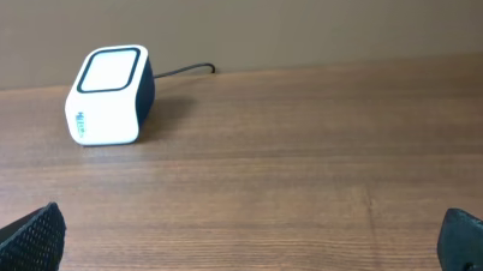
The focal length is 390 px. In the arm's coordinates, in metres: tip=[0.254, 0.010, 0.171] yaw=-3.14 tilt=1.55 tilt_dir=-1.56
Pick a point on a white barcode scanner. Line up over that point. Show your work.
White barcode scanner: pixel (107, 94)
Going straight down, the gripper lands: below the image
Error right in the image ≈ -0.191 m
Error up in the image ≈ 0.345 m
Image right, in the arm's axes = (cos(yaw), sin(yaw)) = (cos(-3.14), sin(-3.14)) = (-1.000, -0.002)
Image up, in the arm's axes = (-sin(yaw), cos(yaw)) = (0.002, -1.000)
Move = error right · image right + error up · image up = -0.191 · (-1.000, -0.002) + 0.345 · (0.002, -1.000) = (0.192, -0.345) m
New position = tip + move = (0.254, 0.010) + (0.192, -0.345) = (0.446, -0.335) m
Length of the move = √(0.192² + (-0.345)²) = 0.395 m
Lined up already (within 0.02 m)? 0.395 ≥ 0.02, so no
